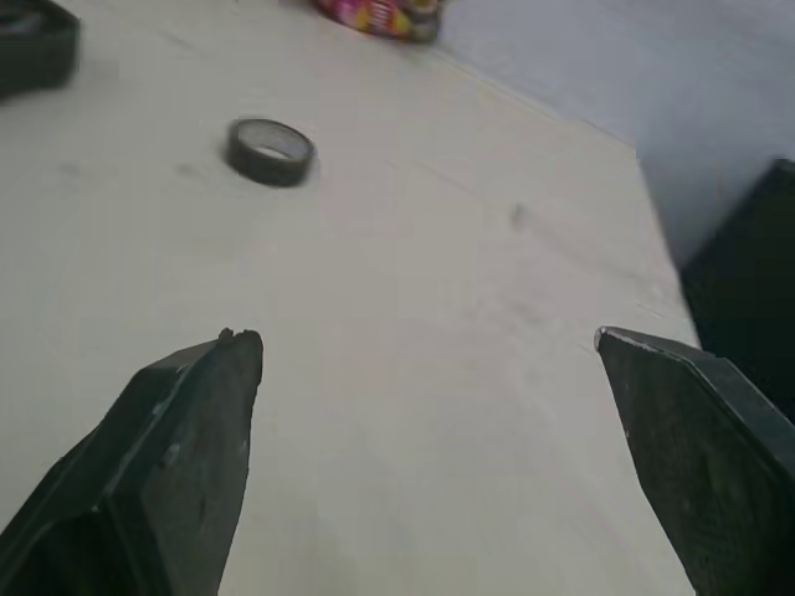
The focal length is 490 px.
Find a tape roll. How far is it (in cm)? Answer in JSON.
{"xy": [271, 149], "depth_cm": 29.6}
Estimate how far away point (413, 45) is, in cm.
63.8
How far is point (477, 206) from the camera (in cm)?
36.5
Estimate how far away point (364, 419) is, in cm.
18.9
